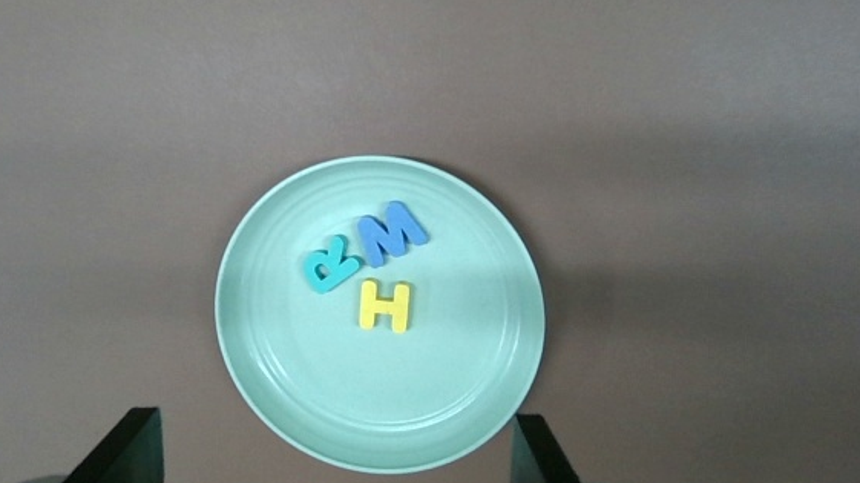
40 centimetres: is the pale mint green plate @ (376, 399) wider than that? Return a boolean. False
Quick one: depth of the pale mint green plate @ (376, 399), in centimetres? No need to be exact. Somewhere near 39 centimetres.
